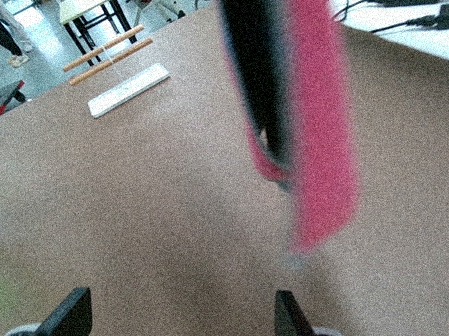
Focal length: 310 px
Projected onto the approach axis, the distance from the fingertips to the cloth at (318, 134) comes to 0.5 cm.
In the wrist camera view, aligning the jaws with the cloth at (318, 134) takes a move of 6.8 cm right and 8.5 cm up.
